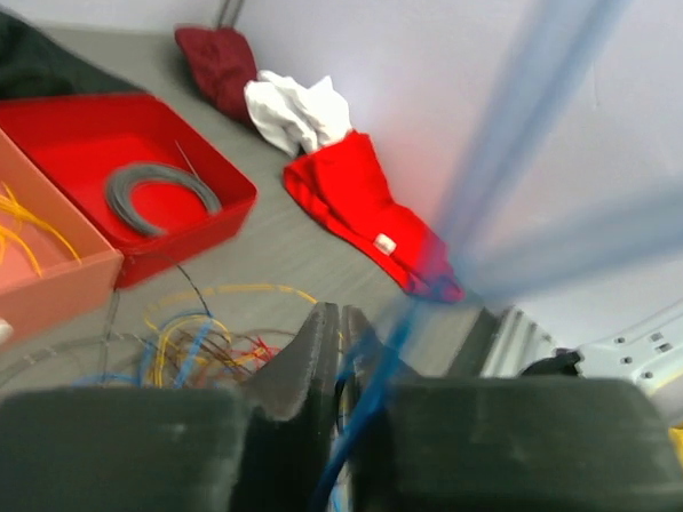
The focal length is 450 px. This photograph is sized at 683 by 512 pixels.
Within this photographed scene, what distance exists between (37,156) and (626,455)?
53.7 cm

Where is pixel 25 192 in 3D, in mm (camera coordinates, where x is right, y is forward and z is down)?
(-269, 384, -54)

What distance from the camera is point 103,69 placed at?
24.02 inches

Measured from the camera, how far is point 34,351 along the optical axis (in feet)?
1.06

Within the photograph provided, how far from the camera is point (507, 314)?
2.398 ft

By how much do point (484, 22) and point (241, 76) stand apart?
14.65 inches

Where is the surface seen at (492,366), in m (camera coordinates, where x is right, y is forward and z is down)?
(0.206, 0.604, 0.150)

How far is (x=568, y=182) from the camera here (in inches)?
25.48

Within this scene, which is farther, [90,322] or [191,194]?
[191,194]

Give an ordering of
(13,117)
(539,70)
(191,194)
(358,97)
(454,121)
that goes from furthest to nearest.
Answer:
(358,97) → (454,121) → (539,70) → (191,194) → (13,117)

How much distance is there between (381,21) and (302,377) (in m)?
0.73

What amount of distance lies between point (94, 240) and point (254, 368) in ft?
0.56

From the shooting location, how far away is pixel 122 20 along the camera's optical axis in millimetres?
694

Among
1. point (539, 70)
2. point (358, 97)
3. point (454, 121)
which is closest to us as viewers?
point (539, 70)

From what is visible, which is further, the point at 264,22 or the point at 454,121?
the point at 264,22

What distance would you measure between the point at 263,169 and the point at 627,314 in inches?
23.02

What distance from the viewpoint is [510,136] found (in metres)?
0.67

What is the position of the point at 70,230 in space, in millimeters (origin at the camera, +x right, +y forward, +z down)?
(-223, 370, -21)

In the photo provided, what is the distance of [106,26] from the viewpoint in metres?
0.68

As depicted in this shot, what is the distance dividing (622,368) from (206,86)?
0.63 meters

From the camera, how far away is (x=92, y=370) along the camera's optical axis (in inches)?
13.19

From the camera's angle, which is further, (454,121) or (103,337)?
(454,121)

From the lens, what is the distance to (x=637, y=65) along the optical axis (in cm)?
56.4
